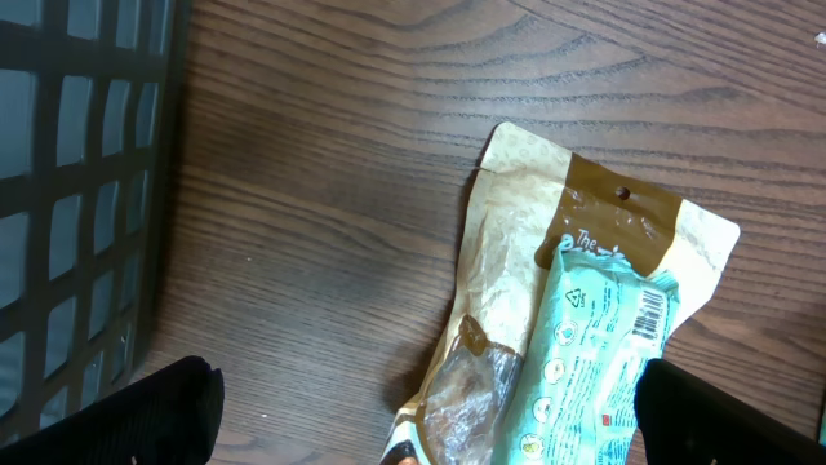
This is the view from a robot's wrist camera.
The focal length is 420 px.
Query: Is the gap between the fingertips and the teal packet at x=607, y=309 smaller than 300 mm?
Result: yes
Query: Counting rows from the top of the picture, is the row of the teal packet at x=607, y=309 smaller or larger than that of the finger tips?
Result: smaller
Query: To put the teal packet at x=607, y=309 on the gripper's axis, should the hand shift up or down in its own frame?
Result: down
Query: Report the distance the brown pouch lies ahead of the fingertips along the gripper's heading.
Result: 127 mm
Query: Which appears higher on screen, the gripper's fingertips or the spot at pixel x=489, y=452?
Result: the gripper's fingertips
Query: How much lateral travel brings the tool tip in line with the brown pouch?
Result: right by 70 mm
